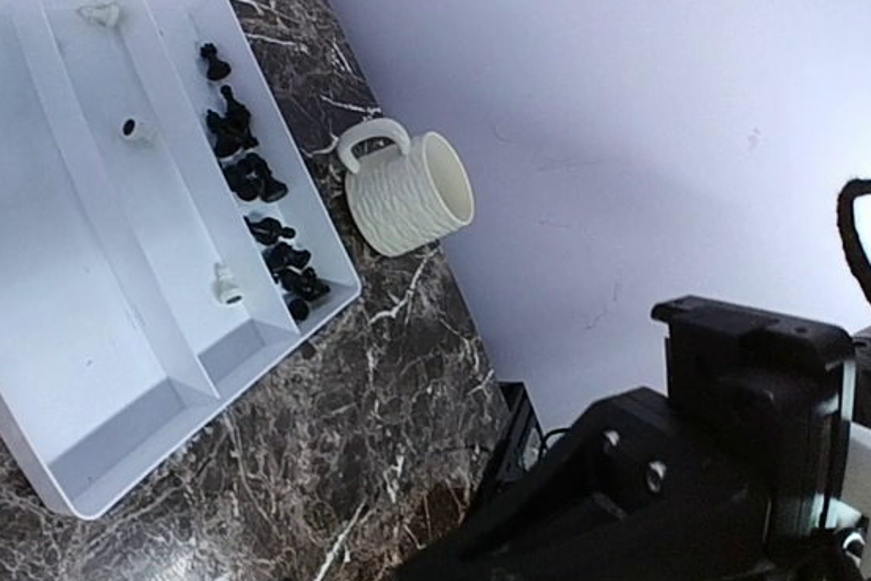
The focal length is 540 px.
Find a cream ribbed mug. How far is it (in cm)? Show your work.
Location: (407, 188)
Endpoints: (377, 119), (429, 241)
Size in the image = √((429 − 377)² + (241 − 119)²) = 133 px
Actual size ≈ 11.6 cm
Depth = focal length × actual size / size in the image = 540 × 11.6 / 133 = 47.1 cm
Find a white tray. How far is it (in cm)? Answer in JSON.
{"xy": [68, 243], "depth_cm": 24.7}
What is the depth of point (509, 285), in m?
0.695
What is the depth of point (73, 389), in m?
0.231
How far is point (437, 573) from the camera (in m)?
0.112
